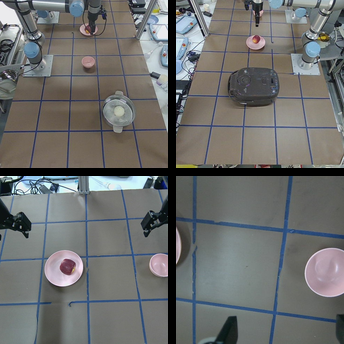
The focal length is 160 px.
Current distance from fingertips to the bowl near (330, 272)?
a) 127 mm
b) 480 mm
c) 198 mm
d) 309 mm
d)
